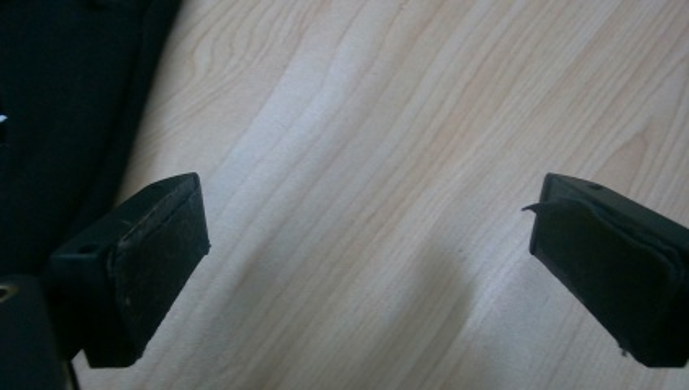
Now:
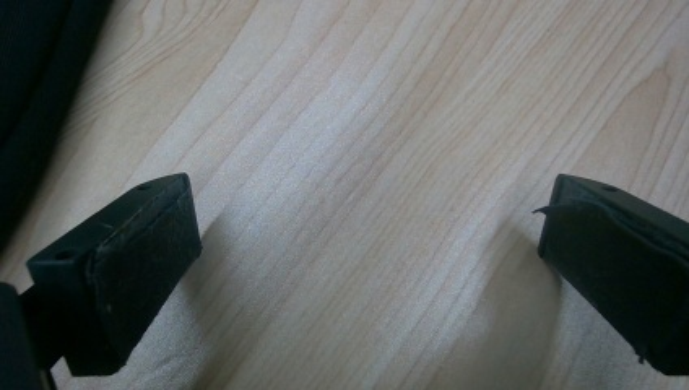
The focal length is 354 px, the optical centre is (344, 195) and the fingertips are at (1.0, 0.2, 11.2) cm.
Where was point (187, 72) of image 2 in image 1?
[235, 113]
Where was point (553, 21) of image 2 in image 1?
[553, 84]
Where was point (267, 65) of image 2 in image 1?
[306, 111]
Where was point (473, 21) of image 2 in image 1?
[486, 80]
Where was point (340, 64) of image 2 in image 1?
[369, 114]
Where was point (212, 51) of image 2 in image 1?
[257, 94]
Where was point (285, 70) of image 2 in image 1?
[321, 117]
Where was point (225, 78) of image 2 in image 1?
[269, 121]
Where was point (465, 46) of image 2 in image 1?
[477, 103]
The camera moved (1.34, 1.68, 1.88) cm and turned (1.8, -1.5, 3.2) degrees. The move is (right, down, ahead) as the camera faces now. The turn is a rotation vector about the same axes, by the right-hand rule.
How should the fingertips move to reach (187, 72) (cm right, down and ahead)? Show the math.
Match in image 1: (235, 113)
Lens distortion: small
Without the rotation = (235, 113) rotated by (-1.8, 1.5, -3.2) degrees = (242, 131)
Shift in y = 131 − 72 = 59 px
Pixels from centre = 131 − 195 = -64 px
Depth = (focal length × move down − pixels from centre × move ahead) / shift = (354 × 1.68 − (-64) × 1.88) / 59 = (594.72 − (-120.32)) / 59 = 715.04 / 59 = 12.1 cm
Right of the camera = (x − centre x) × depth / focal length = (187 − 344) × 12.1 / 354 = -5.4 cm
Down from the camera = (y − centre y) × depth / focal length = (72 − 195) × 12.1 / 354 = -4.2 cm
Offset = (right, down, depth) − fingertips = (-5.4, -4.2, 12.1) − (1.0, 0.2, 11.2) = (-6.4, -4.4, 0.9) cm
Between the fingers? no
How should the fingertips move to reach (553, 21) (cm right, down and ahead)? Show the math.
Match in image 1: (553, 84)
Lens distortion: small
Without the rotation = (553, 84) rotated by (-1.8, 1.5, -3.2) degrees = (557, 83)
Shift in y = 83 − 21 = 62 px
Pixels from centre = 83 − 195 = -112 px
Depth = (focal length × move down − pixels from centre × move ahead) / shift = (354 × 1.68 − (-112) × 1.88) / 62 = (594.72 − (-210.56)) / 62 = 805.28 / 62 = 13.0 cm
Right of the camera = (x − centre x) × depth / focal length = (553 − 344) × 13.0 / 354 = 7.7 cm
Down from the camera = (y − centre y) × depth / focal length = (21 − 195) × 13.0 / 354 = -6.4 cm
Offset = (right, down, depth) − fingertips = (7.7, -6.4, 13.0) − (1.0, 0.2, 11.2) = (6.7, -6.6, 1.8) cm
Between the fingers? no
